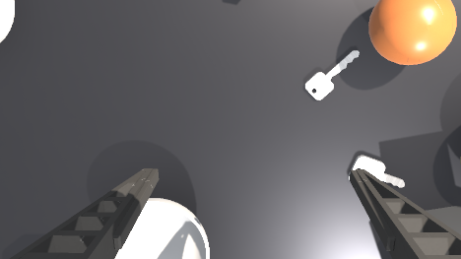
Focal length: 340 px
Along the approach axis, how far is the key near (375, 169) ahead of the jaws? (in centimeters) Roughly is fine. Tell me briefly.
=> Roughly 17 centimeters ahead of the tips.
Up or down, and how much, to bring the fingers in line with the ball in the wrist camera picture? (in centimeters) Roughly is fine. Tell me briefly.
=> The ball is 4 centimeters up.
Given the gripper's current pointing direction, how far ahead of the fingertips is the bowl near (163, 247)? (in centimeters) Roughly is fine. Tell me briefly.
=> Around 17 centimeters to go.
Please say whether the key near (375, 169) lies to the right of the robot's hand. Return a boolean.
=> True
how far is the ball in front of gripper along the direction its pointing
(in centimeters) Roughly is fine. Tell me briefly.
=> Close to 12 centimeters.
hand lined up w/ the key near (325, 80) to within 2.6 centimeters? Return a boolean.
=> False
